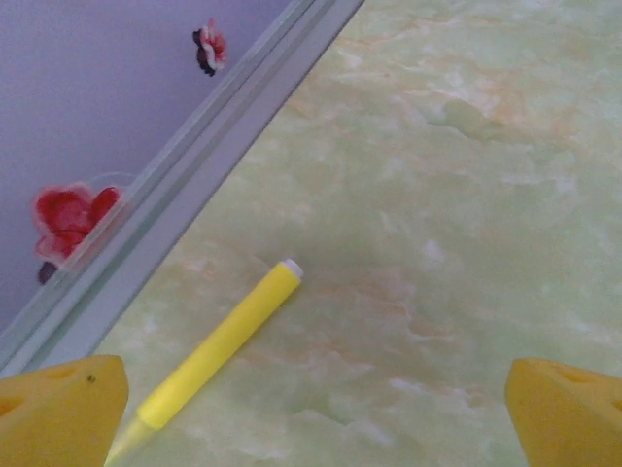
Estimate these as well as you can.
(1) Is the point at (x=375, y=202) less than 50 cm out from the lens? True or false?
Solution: True.
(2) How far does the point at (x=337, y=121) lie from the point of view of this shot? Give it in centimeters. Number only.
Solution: 25.4
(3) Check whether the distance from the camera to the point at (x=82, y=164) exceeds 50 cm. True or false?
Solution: False.
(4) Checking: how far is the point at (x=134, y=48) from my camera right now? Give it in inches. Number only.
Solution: 10.1
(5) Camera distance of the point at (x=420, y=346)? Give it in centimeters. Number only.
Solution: 18.2
